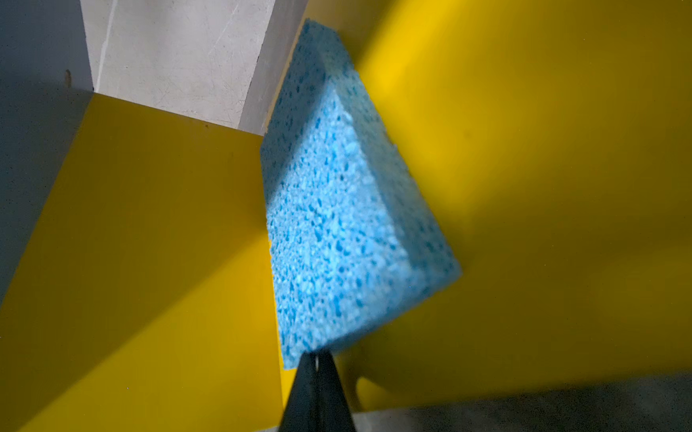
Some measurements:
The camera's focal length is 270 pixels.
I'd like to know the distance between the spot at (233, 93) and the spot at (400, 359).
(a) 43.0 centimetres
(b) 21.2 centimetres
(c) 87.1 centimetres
(a)

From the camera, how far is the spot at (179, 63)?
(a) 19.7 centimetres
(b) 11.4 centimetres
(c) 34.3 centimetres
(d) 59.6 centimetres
(c)

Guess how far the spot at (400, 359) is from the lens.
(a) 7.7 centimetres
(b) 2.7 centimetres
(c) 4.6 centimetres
(a)

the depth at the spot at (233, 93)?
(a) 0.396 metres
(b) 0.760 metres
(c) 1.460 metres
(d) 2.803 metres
(a)

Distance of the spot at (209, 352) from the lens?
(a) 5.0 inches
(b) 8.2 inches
(a)

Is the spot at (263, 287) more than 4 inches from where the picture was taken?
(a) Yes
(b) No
(a)

